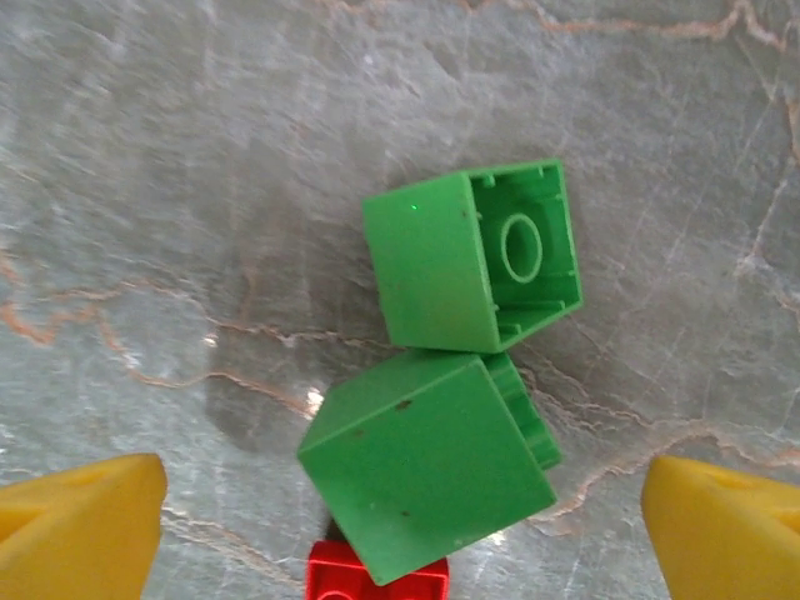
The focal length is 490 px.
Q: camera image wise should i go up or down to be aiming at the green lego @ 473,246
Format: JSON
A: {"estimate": "up"}
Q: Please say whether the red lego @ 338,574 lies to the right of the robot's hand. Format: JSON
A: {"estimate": false}
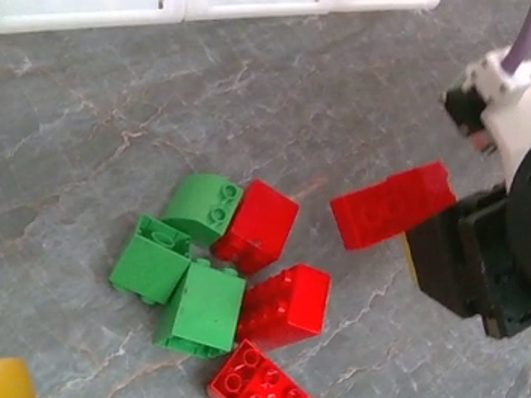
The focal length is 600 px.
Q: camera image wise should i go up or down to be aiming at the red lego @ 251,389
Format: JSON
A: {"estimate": "down"}
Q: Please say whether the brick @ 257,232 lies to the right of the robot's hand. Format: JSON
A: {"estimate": false}
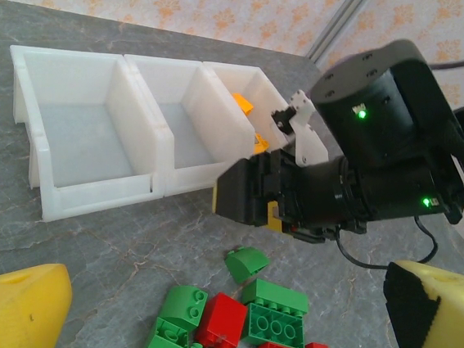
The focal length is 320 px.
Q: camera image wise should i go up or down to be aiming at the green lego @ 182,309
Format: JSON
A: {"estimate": "down"}
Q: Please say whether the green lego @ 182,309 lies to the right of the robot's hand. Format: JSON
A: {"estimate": false}
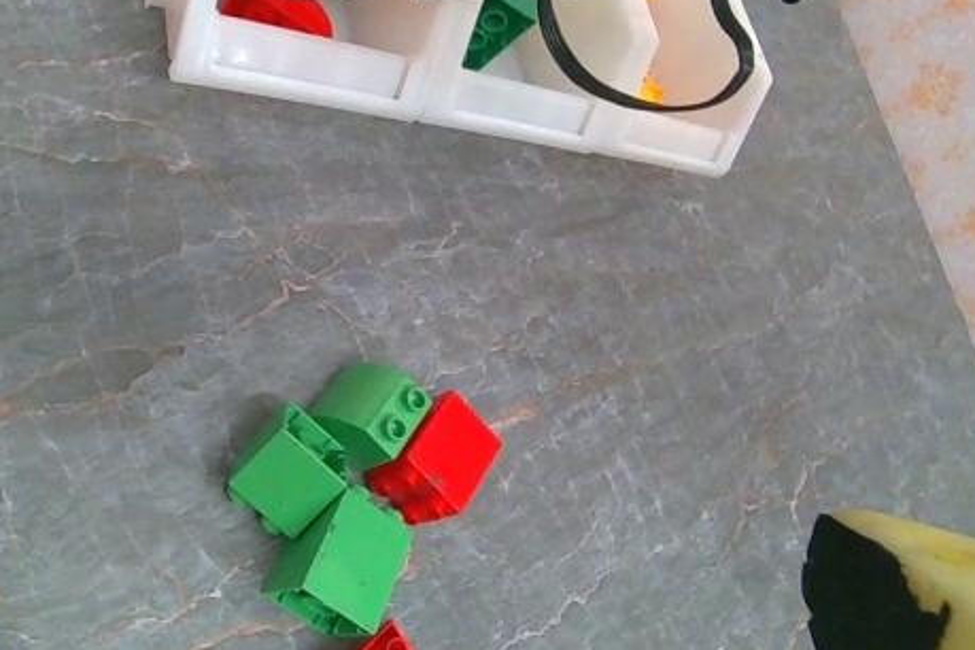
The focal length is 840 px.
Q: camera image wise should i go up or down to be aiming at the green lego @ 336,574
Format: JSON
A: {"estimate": "down"}
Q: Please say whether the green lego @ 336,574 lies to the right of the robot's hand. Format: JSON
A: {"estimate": false}
